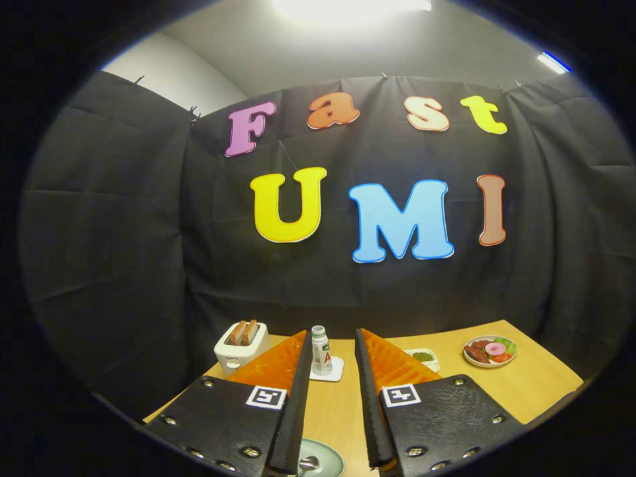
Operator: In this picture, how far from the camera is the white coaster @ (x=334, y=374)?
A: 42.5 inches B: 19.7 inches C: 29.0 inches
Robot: B
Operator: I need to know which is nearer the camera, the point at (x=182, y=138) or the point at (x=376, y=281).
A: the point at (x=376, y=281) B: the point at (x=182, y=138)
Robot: A
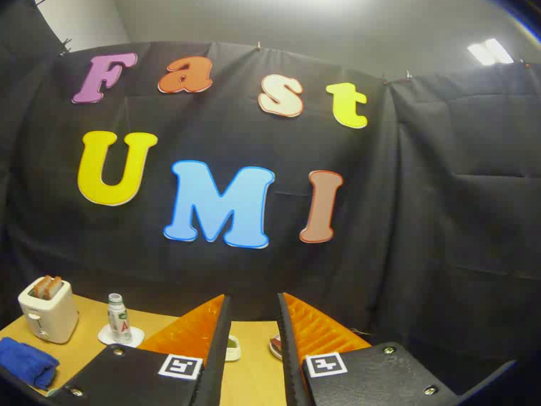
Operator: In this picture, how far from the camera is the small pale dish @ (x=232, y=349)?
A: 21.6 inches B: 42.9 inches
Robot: A
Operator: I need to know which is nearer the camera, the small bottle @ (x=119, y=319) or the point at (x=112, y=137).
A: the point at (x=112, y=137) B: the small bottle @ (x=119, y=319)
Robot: B
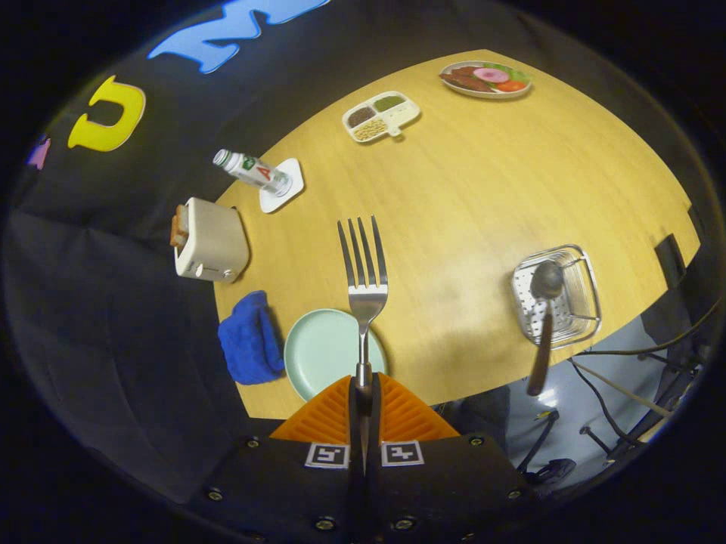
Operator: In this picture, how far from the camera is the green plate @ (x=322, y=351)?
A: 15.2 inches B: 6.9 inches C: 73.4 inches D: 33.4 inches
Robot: A
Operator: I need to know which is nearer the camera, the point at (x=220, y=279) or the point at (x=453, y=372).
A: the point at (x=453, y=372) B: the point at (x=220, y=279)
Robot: A
